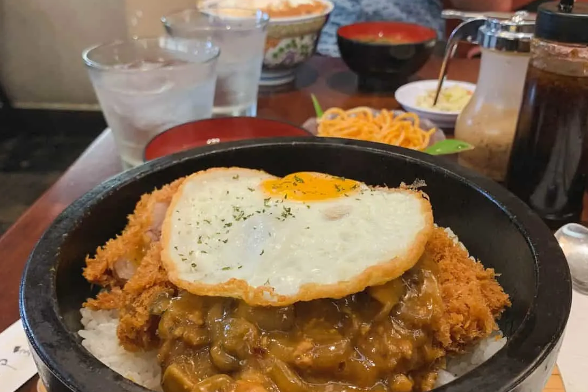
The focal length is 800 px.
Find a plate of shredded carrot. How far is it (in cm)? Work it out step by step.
Pixel: (376, 126)
Edge pixels: (307, 120), (444, 134)
Apparent size = sqrt((444 - 307)**2 + (134 - 120)**2) = 138 px
Actual size ~ 10.0 cm
Depth = focal length * actual size / apparent size = 800 * 10.0 / 138 = 58.0 cm
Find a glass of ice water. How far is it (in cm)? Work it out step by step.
Pixel: (151, 87)
Edge pixels: (103, 111), (219, 53)
Apparent size = sqrt((219 - 103)**2 + (111 - 53)**2) = 130 px
Actual size ~ 9.3 cm
Depth = focal length * actual size / apparent size = 800 * 9.3 / 130 = 57.2 cm
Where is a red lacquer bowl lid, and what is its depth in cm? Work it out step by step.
Pixel: (217, 133)
Edge pixels: (145, 147), (304, 129)
Apparent size = sqrt((304 - 145)**2 + (147 - 129)**2) = 160 px
Actual size ~ 11.1 cm
Depth = focal length * actual size / apparent size = 800 * 11.1 / 160 = 55.5 cm
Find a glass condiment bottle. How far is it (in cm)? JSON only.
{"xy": [564, 98], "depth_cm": 48.8}
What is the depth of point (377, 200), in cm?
41.5
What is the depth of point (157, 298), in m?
0.387
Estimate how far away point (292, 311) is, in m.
0.366
